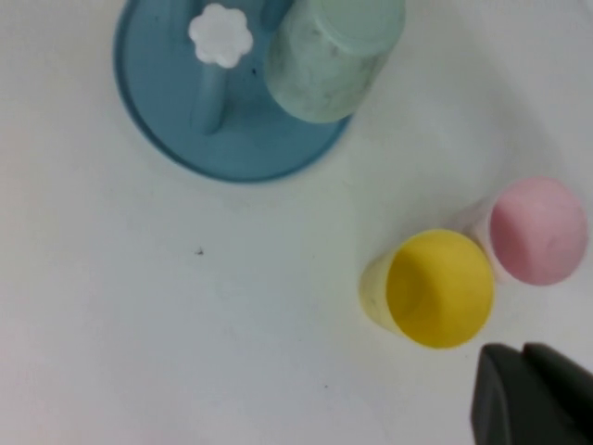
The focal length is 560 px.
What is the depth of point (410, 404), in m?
0.43
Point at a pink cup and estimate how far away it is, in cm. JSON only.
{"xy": [530, 229], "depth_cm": 42.1}
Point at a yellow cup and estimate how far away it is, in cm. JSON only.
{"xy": [427, 291], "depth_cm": 42.9}
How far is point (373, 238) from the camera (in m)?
0.44
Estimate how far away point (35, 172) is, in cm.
39.5
